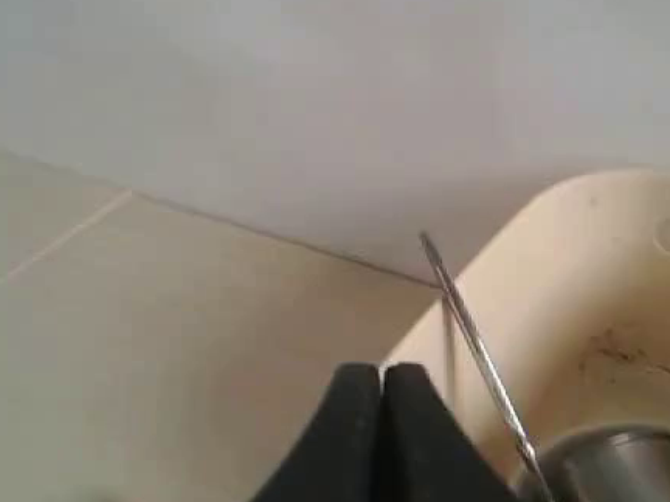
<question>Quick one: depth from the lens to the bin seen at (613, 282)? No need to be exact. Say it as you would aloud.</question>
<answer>four hundred forty-nine millimetres</answer>
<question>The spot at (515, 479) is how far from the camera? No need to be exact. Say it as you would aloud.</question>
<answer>four hundred nine millimetres</answer>
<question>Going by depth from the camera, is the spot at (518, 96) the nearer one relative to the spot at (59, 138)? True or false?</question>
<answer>true</answer>
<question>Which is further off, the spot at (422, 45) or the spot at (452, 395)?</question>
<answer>the spot at (422, 45)</answer>
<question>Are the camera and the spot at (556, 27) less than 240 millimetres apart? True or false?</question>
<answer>false</answer>
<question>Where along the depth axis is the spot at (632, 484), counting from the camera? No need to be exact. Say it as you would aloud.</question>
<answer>three hundred thirty-five millimetres</answer>
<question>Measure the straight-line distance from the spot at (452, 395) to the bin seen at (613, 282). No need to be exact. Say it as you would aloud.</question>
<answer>one hundred thirty-five millimetres</answer>
